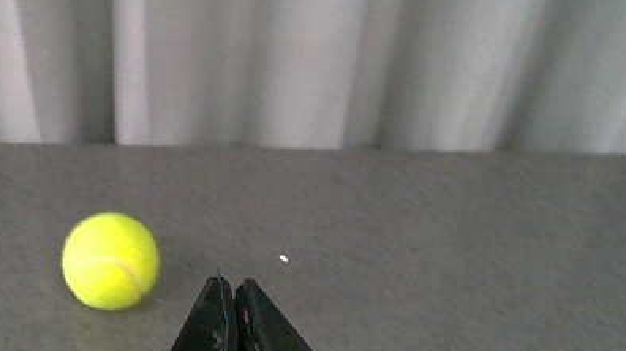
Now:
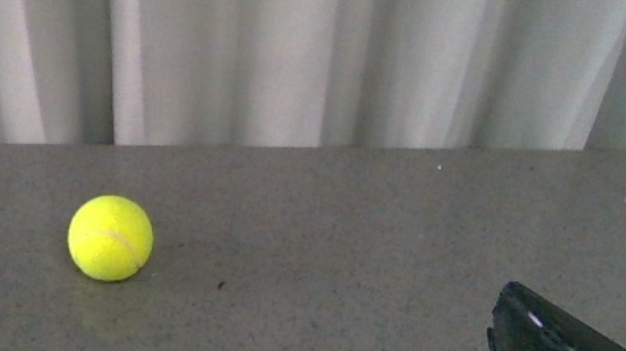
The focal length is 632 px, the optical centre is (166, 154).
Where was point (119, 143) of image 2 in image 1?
[121, 142]
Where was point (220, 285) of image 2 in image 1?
hidden
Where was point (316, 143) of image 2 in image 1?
[338, 144]
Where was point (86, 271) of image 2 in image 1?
[82, 298]
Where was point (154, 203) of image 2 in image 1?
[159, 214]
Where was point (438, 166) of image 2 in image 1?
[473, 173]
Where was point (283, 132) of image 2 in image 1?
[302, 131]
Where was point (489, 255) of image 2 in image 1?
[534, 279]
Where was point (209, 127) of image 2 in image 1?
[220, 125]
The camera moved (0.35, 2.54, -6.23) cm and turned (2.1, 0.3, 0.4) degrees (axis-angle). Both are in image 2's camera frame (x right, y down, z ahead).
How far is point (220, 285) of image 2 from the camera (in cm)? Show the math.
In image 1: hidden, so can't triangulate
Depth by eye ~ 51.0 cm
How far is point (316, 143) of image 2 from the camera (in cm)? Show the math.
In image 1: (338, 144)
Lens distortion: small
Corrected for the turn = (338, 144) rotated by (-2.1, -0.3, -0.4) degrees = (334, 166)
Shift in y = 166 - 143 = 23 px
Pixels from centre = 166 - 154 = 12 px
Depth = (focal length * move down - pixels from centre * move ahead) / shift = (632 * 2.54 - 12 * (-6.23)) / 23 = (1605.28 - (-74.76)) / 23 = 1680.04 / 23 = 73.0 cm
